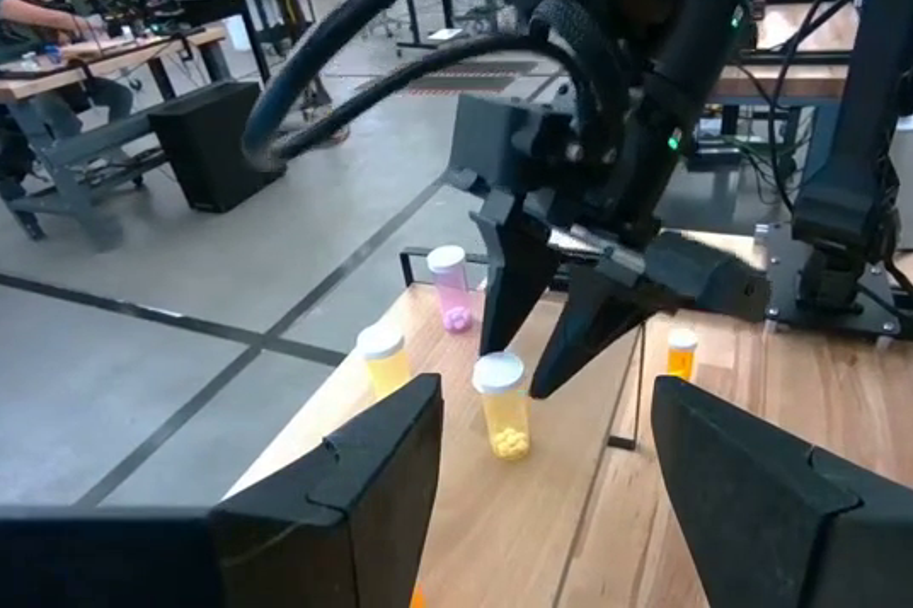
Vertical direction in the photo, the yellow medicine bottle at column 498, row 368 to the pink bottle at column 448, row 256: up.
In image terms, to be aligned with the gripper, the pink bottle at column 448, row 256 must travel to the right.
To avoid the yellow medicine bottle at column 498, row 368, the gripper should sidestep right.
